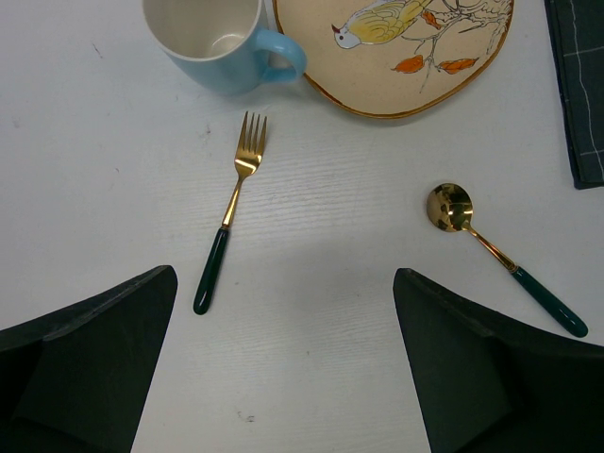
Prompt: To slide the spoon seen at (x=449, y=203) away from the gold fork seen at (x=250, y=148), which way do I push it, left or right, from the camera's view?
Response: right

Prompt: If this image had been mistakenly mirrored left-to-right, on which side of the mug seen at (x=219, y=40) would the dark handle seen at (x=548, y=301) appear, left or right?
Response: left

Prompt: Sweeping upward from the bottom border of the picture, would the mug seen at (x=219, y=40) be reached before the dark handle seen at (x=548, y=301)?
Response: no

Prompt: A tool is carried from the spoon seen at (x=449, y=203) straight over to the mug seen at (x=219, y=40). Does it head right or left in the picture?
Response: left

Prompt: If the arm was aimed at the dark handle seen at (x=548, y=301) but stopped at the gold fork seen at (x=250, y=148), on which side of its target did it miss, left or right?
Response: left

